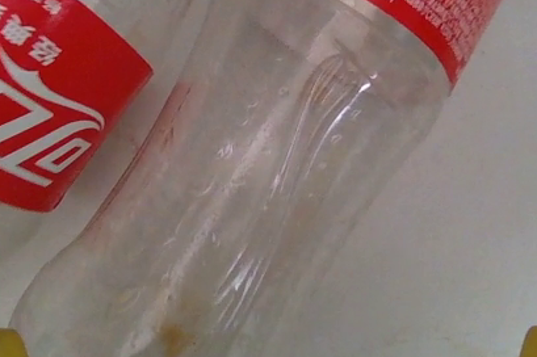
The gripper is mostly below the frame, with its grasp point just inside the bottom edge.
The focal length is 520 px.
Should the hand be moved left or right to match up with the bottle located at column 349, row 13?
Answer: right
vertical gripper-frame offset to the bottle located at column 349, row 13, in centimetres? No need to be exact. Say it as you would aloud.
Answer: up: five centimetres
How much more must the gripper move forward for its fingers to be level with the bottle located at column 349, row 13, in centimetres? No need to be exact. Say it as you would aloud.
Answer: four centimetres
